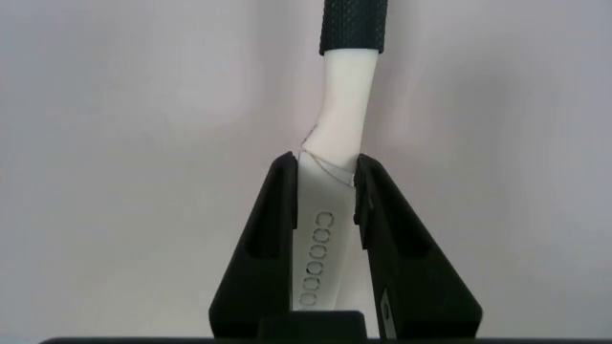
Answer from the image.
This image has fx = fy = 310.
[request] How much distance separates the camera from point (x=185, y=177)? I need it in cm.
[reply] 17
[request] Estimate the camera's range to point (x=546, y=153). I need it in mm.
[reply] 155
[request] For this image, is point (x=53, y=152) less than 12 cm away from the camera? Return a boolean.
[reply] false
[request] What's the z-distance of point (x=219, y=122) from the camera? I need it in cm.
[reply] 16
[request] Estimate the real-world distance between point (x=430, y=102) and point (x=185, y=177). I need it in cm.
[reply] 13
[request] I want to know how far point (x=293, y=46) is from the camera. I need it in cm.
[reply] 16
